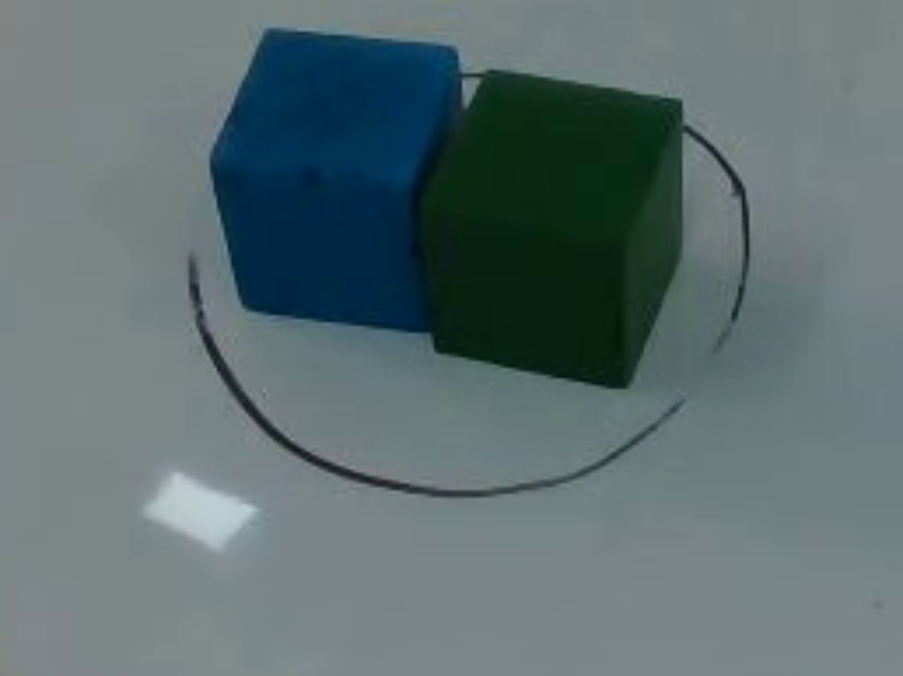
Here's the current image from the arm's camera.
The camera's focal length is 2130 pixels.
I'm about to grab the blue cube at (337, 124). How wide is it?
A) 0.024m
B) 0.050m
B
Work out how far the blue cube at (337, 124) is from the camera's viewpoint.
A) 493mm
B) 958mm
A
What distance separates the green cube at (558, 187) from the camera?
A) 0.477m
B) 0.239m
A
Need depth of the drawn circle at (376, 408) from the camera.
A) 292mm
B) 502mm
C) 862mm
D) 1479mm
B
